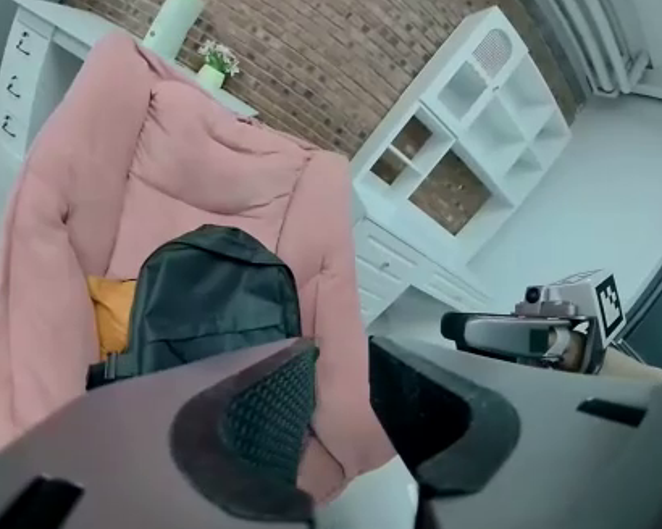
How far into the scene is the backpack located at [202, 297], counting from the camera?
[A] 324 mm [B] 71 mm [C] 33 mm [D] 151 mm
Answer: [A] 324 mm
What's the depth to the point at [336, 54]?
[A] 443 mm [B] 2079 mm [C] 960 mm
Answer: [C] 960 mm
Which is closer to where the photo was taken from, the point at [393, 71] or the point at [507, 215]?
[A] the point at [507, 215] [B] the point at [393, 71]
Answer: [B] the point at [393, 71]
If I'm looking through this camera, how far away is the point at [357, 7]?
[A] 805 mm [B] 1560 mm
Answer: [A] 805 mm
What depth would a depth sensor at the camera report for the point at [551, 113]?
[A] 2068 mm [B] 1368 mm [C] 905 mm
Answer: [C] 905 mm
